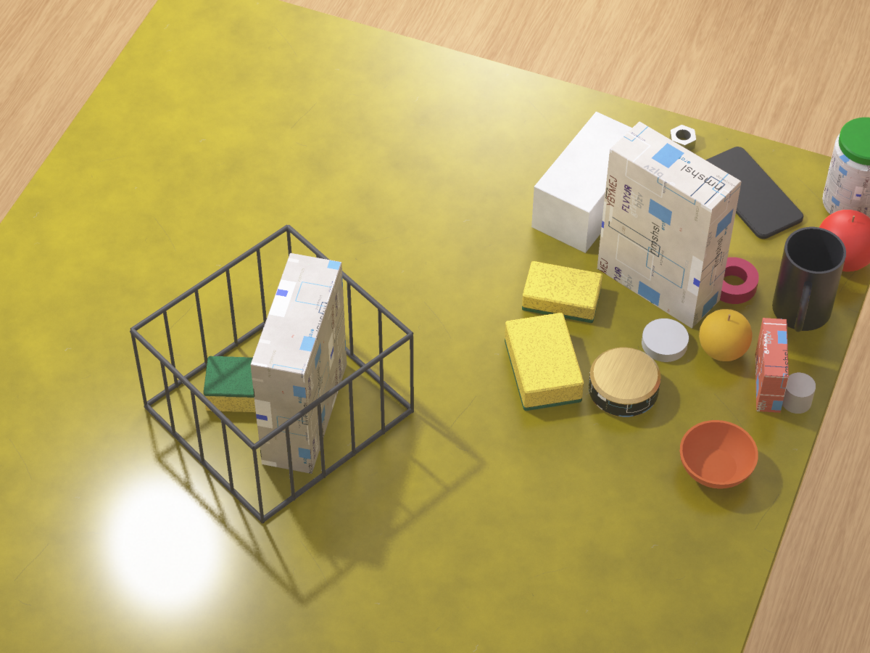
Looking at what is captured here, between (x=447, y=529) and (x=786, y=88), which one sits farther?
(x=786, y=88)

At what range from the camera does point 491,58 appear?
148.50 inches

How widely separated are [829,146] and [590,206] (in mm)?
1233

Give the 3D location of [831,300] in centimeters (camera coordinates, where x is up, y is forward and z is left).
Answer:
(3.2, 248.1, -48.7)

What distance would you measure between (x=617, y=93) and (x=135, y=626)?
1.78 metres

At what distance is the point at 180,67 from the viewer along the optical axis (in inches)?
109.80

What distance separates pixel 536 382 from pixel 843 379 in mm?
1058

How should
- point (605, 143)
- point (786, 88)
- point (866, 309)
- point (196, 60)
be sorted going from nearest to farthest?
1. point (605, 143)
2. point (196, 60)
3. point (866, 309)
4. point (786, 88)

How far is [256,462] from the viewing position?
87.97 inches

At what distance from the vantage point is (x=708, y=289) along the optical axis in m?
2.48

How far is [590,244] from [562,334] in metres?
0.18

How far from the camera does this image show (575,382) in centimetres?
241.2

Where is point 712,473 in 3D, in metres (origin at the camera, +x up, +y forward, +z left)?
(-0.172, 2.373, -0.325)

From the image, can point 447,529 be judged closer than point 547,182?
Yes

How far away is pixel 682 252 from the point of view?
2.42m

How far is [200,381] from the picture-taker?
2.46 m

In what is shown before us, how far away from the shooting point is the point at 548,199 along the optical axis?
8.371 feet
